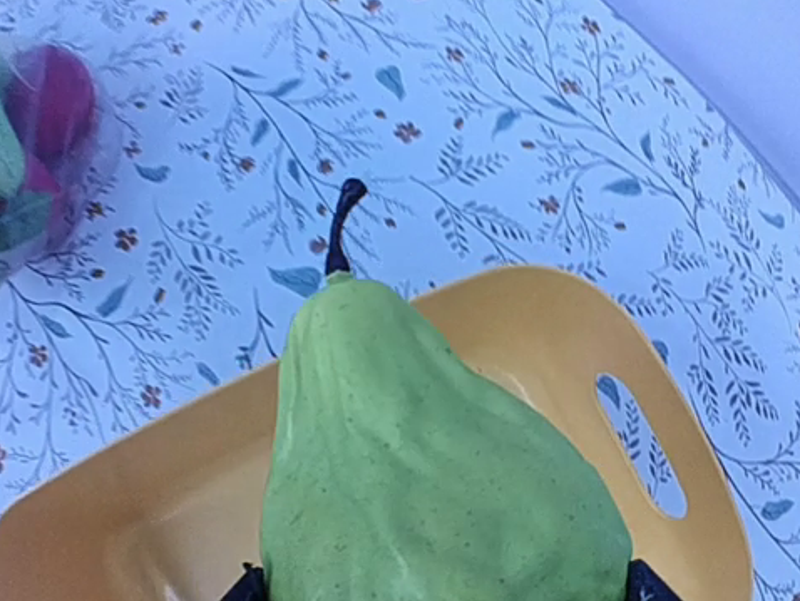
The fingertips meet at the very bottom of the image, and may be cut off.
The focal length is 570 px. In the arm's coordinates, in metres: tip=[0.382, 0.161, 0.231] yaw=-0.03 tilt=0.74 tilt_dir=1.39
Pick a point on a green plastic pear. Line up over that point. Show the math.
Green plastic pear: pixel (446, 544)
Spot straight below the gripper: (446, 594)
Offset right in the picture ≈ -0.003 m
Offset up in the picture ≈ 0.014 m
Picture right, in the arm's axes = (cos(yaw), sin(yaw)) = (cos(-0.03), sin(-0.03)) = (1.000, -0.030)
Picture up, in the arm's axes = (-sin(yaw), cos(yaw)) = (0.030, 1.000)
Move = offset right · picture right + offset up · picture up = -0.003 · (1.000, -0.030) + 0.014 · (0.030, 1.000) = (-0.003, 0.014) m
Goal = tip + move = (0.382, 0.161) + (-0.003, 0.014) = (0.379, 0.175) m
Distance to move = √((-0.003)² + 0.014²) = 0.014 m
Lined up before the move (within 0.02 m)? 0.014 < 0.02, so yes
